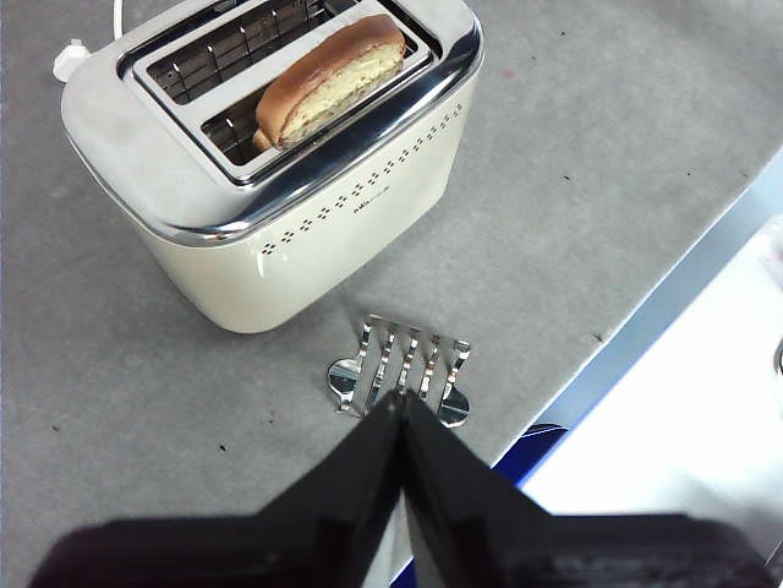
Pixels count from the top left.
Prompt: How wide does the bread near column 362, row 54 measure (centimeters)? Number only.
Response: 3.7

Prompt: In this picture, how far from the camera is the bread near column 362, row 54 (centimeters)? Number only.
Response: 30.5

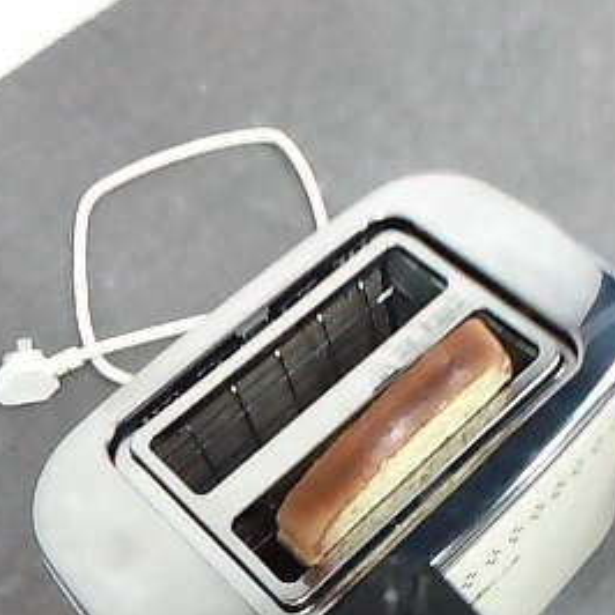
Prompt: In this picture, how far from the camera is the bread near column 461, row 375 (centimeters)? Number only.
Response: 38.3

